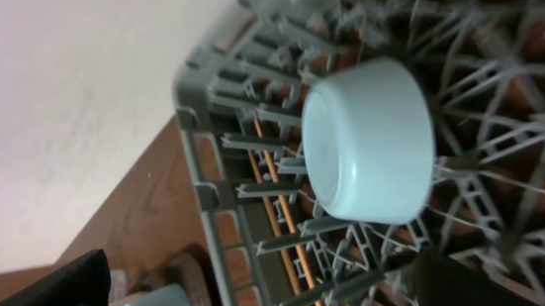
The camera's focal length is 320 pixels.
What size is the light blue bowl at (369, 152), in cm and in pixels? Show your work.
Real span ≈ 10.2 cm
Edges: (360, 64), (377, 222)
Span in the image = √((377 - 360)² + (222 - 64)²) = 159 px
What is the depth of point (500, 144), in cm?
22.1
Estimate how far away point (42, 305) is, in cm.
6.8
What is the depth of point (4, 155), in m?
0.509
